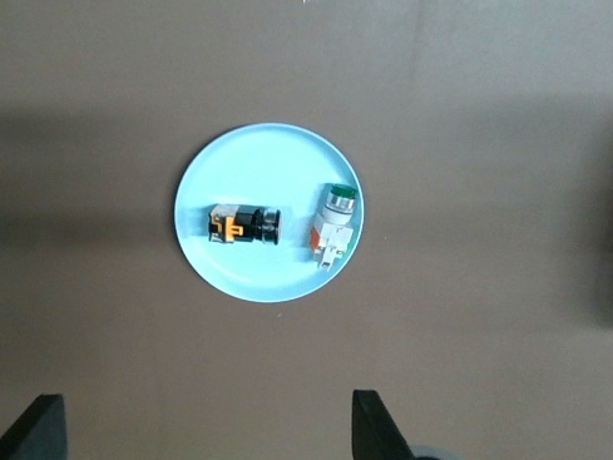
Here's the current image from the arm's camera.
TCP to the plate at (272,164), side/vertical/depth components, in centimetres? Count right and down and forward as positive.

3.9, -8.8, 31.8

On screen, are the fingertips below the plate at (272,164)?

yes

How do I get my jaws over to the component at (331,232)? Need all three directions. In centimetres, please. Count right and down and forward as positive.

9.4, -2.4, 29.9

